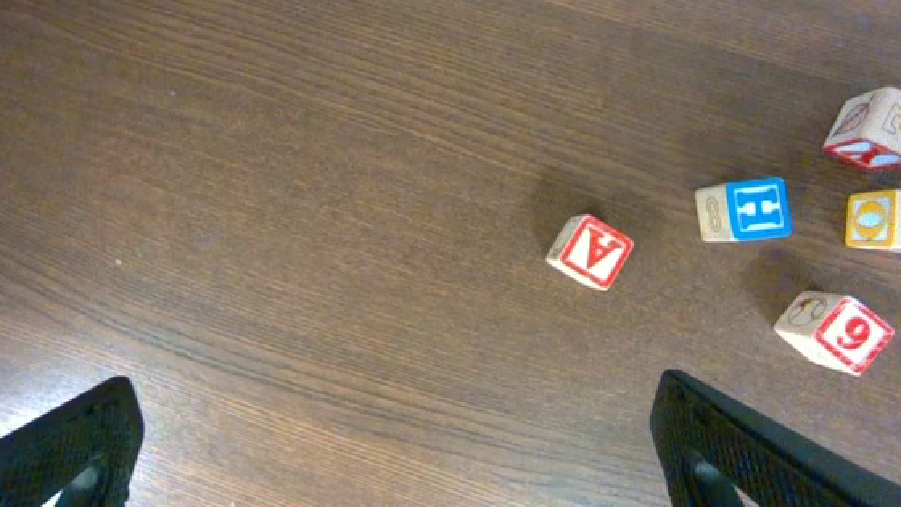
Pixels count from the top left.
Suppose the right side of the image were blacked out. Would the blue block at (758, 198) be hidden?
Yes.
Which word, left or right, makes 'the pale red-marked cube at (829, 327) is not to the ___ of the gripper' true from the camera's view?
Left.
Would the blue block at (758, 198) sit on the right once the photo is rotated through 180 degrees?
No.
